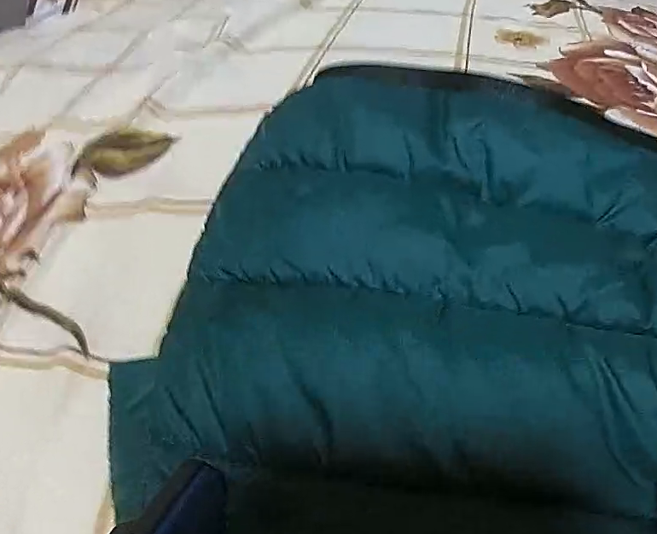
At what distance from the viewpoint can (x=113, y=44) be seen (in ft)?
1.53

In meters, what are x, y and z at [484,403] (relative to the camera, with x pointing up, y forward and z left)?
(-0.029, 0.106, -0.033)

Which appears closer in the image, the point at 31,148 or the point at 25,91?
the point at 31,148

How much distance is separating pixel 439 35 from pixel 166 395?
0.38m

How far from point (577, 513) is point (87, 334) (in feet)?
0.69

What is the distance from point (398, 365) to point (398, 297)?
2.0cm

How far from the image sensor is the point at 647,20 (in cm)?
44.8

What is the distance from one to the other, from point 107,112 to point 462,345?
13.74 inches

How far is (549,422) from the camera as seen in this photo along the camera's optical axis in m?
0.10

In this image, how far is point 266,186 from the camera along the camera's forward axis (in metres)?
0.16

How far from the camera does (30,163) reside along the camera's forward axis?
13.35 inches

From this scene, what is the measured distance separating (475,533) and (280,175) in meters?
0.11

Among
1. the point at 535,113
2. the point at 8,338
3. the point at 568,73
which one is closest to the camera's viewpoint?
the point at 535,113

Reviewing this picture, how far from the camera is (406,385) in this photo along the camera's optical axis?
0.11m

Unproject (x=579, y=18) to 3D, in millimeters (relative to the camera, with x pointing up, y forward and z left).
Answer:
(253, 433, -230)

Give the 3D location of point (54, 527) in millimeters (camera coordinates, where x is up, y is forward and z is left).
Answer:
(-92, 163, 110)

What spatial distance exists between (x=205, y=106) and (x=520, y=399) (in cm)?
30.9

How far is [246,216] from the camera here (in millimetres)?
151

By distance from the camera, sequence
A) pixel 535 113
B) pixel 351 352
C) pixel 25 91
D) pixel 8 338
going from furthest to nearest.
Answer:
pixel 25 91
pixel 8 338
pixel 535 113
pixel 351 352

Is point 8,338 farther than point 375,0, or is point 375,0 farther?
point 375,0

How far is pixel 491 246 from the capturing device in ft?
0.42

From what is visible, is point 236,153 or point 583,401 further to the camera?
point 236,153

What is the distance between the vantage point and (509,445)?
102 mm
